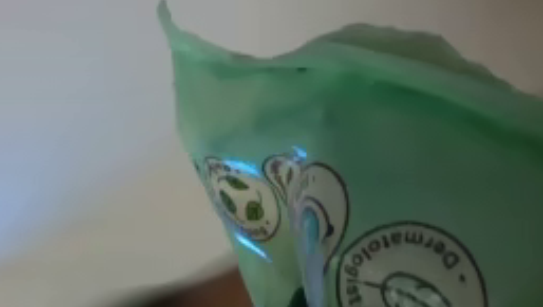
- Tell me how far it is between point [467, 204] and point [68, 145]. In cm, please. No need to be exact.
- The distance is about 30 cm.
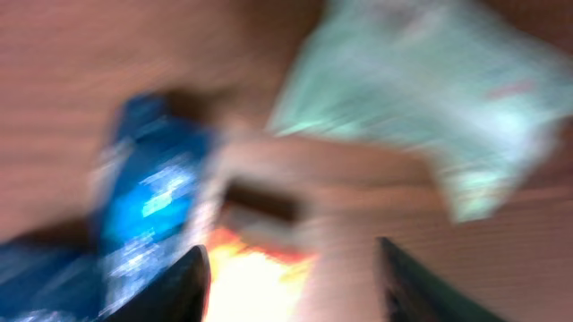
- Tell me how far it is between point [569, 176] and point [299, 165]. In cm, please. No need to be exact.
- The distance is about 16 cm.
